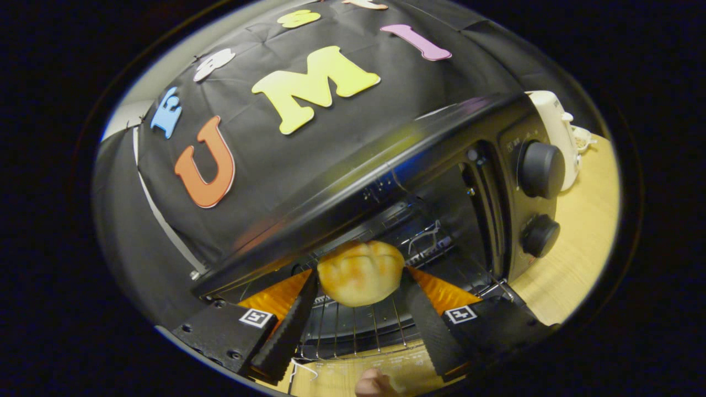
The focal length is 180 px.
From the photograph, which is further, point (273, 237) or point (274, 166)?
point (274, 166)

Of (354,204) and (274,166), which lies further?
(274,166)

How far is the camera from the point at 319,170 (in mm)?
452

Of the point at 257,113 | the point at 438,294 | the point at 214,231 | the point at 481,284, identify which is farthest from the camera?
the point at 214,231

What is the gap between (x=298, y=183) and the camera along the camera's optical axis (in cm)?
46.0

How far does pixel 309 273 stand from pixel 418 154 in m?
0.132

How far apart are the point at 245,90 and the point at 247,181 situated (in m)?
0.386

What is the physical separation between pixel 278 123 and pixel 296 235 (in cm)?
50.2

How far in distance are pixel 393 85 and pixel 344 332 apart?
0.630 metres

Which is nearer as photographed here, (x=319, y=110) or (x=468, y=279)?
(x=468, y=279)

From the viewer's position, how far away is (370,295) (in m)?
0.113

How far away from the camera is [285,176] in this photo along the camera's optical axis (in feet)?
1.500

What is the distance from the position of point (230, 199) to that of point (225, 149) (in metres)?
0.187

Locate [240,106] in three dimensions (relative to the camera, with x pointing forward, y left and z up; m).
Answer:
(0.412, 0.392, 0.382)

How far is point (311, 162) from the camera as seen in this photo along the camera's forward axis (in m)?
0.450

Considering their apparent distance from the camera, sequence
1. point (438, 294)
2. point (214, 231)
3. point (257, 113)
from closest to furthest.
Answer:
point (438, 294)
point (257, 113)
point (214, 231)

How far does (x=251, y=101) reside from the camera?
41.2 cm

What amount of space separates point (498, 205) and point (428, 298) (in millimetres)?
73

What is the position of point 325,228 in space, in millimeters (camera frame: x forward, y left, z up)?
(66, 12, -10)

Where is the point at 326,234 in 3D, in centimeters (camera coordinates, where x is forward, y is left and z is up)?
(6.7, 1.2, -1.3)

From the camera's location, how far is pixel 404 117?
417 mm

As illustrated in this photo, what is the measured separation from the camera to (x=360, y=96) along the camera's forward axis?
1.343 feet

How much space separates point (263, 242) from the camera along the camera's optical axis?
68mm
